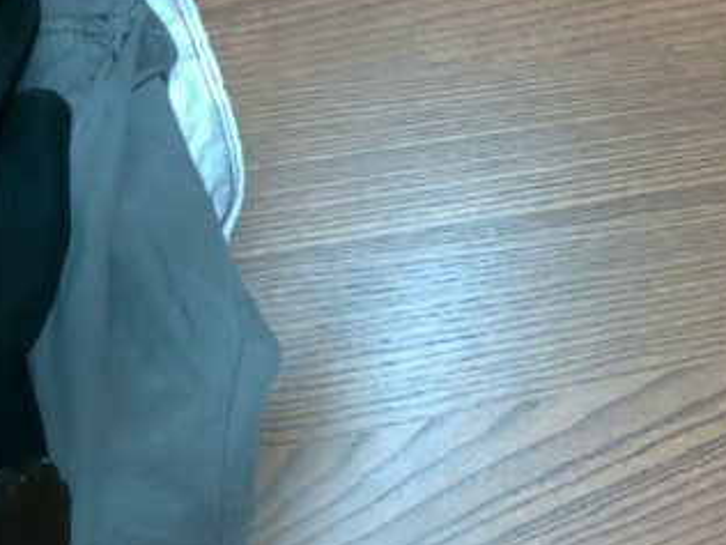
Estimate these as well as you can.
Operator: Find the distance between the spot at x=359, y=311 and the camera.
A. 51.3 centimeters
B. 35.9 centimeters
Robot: B. 35.9 centimeters
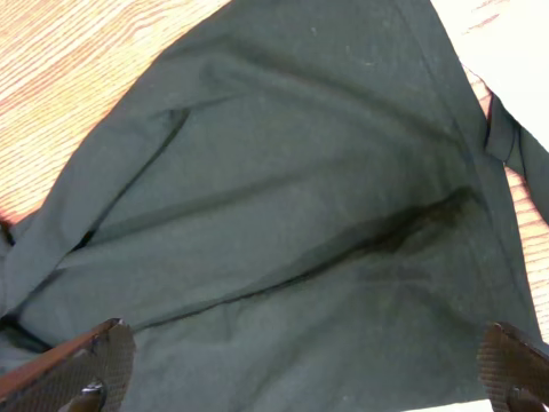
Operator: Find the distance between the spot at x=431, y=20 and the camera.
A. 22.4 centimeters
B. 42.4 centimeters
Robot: A. 22.4 centimeters
